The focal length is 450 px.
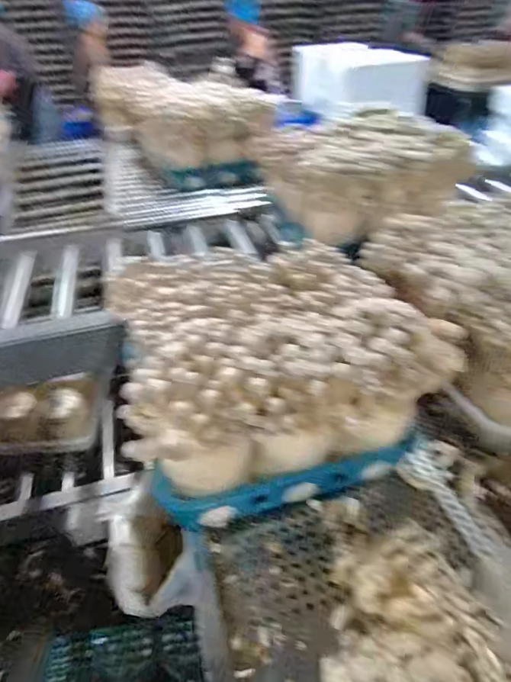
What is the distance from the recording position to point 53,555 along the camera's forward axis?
1548mm

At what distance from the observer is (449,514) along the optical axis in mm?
756

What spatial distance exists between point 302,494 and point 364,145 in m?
0.86

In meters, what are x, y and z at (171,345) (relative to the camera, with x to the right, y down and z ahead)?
(-0.114, 0.007, 0.613)

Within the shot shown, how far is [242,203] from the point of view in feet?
5.88

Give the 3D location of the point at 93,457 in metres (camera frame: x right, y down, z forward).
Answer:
(-0.556, 0.399, 1.542)

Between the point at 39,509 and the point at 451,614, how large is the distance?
1394 millimetres

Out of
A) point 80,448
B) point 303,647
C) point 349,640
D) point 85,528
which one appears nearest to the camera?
point 349,640

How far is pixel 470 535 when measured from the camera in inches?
28.69

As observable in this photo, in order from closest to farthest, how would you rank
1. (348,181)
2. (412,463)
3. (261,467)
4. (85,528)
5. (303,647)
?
(303,647), (261,467), (412,463), (348,181), (85,528)

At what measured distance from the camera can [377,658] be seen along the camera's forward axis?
50.0 cm

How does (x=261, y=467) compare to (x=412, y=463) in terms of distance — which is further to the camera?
(x=412, y=463)

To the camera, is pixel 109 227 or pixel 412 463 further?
pixel 109 227

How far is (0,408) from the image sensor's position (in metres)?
1.51

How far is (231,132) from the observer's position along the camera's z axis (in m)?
1.84

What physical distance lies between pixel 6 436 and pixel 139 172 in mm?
1264

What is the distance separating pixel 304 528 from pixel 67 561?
119.2 centimetres

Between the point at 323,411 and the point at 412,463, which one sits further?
the point at 412,463

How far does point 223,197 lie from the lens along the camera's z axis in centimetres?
187.8

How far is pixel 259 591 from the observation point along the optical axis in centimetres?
65.3

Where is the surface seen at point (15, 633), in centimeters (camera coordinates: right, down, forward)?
(-78.0, 95.1, 146.3)

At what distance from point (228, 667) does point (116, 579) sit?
2.193 feet

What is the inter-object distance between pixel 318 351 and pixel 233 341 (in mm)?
118
